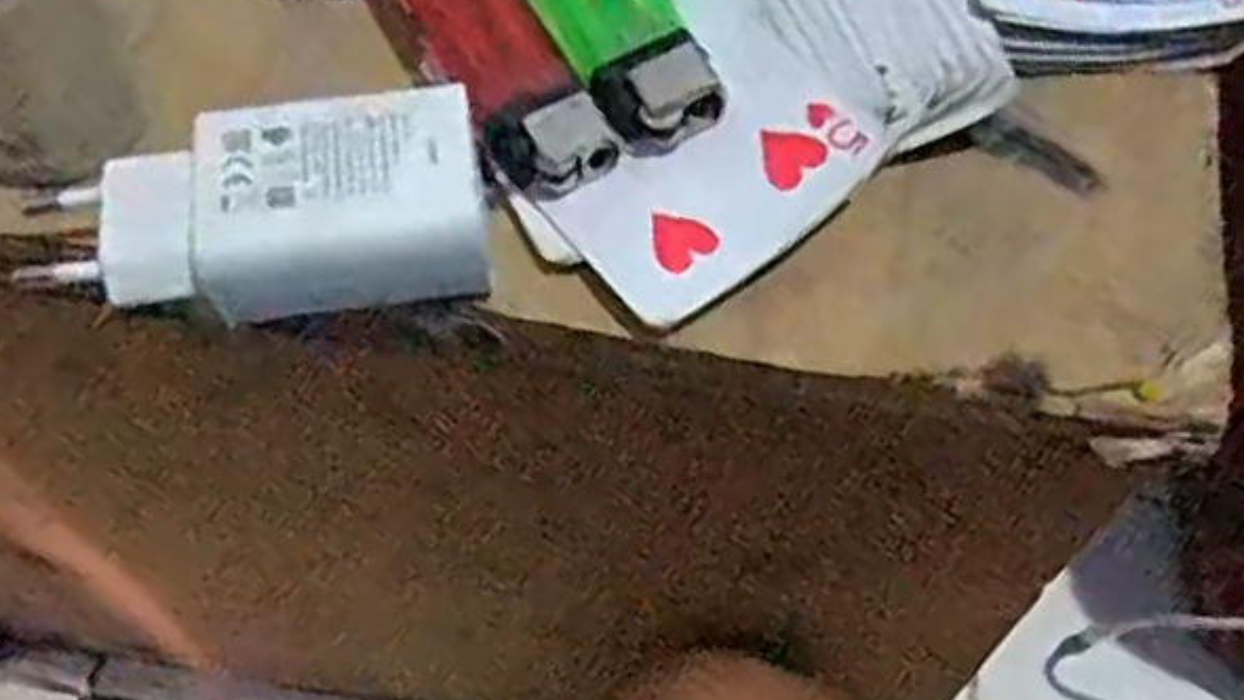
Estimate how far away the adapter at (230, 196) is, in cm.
22.6
